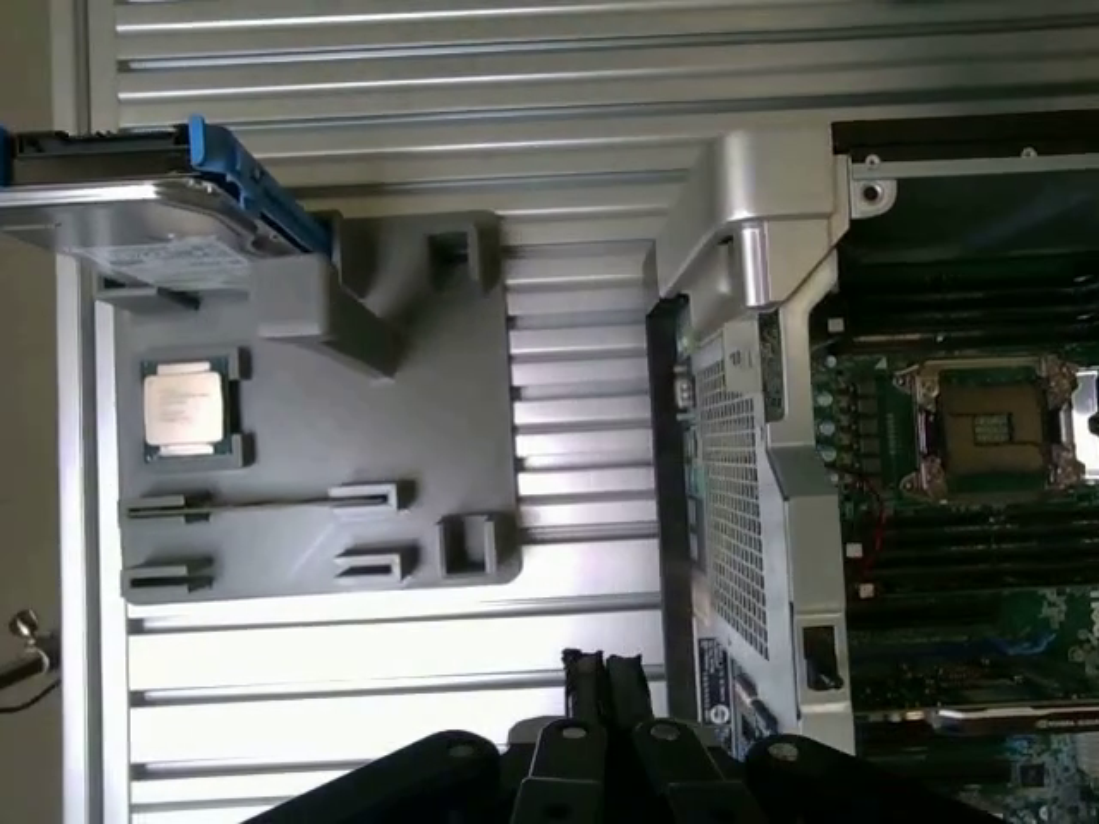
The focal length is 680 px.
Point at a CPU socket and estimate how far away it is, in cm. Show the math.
Pixel: (993, 416)
Edges: (915, 433), (1068, 424)
Span in pixels = √((1068 − 915)² + (433 − 424)²) = 153 px
Real span ≈ 8.1 cm
Depth = focal length × real span / span in pixels = 680 × 8.1 / 153 = 36.0 cm
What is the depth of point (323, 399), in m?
0.370
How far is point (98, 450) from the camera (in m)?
0.376
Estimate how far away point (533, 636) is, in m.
0.370
